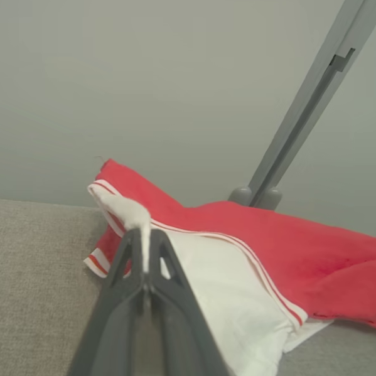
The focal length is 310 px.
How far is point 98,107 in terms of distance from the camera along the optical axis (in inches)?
15.11

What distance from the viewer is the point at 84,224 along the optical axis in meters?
0.24

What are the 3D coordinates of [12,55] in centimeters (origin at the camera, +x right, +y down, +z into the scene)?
(-19.3, -14.7, 32.9)

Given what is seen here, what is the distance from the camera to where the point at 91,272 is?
199 millimetres

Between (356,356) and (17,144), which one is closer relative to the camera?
(356,356)

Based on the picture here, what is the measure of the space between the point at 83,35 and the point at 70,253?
0.816ft

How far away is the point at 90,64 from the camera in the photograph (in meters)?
0.35

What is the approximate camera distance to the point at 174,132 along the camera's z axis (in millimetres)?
427

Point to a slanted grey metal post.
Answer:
(315, 90)

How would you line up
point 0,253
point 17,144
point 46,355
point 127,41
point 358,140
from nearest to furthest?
1. point 46,355
2. point 0,253
3. point 127,41
4. point 17,144
5. point 358,140

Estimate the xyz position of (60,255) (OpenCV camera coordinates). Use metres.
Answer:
(-0.089, 0.047, 0.204)

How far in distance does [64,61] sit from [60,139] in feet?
0.33

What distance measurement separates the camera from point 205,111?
421 mm

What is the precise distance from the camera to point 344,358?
0.20 meters

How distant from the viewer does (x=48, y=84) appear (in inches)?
14.02

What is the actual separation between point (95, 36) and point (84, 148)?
0.14 meters

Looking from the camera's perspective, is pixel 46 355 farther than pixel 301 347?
No

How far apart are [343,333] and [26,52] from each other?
39.9 centimetres
